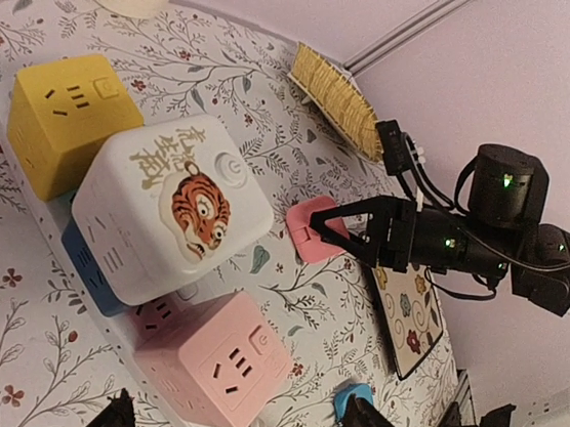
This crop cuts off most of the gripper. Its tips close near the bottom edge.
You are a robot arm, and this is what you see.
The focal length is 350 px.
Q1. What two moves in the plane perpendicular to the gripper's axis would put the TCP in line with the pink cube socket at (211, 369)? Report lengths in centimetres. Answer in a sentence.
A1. The in-plane displacement from the gripper axis to the pink cube socket at (211, 369) amounts to 1.4 centimetres to the left and 4.1 centimetres down.

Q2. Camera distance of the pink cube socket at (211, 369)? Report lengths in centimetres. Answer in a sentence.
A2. The pink cube socket at (211, 369) sits about 16.5 centimetres away.

